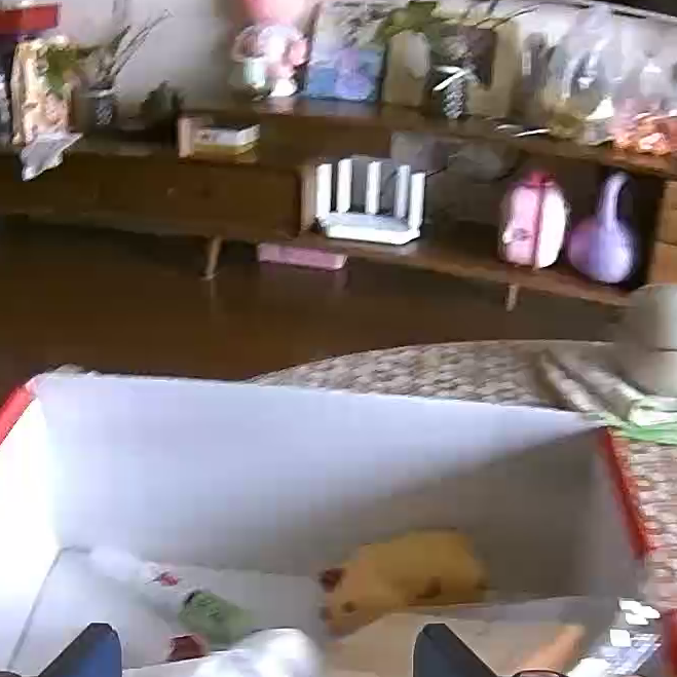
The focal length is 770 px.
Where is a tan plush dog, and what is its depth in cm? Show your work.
Position in the image: (421, 566)
Endpoints: (326, 594), (477, 559)
Size in the image = √((477 − 326)² + (594 − 559)²) = 155 px
Physical size ≈ 7.0 cm
Depth = focal length × physical size / size in the image = 770 × 7.0 / 155 = 34.8 cm
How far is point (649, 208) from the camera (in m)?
1.49
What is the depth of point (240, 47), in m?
1.81
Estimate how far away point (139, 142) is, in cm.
191.0
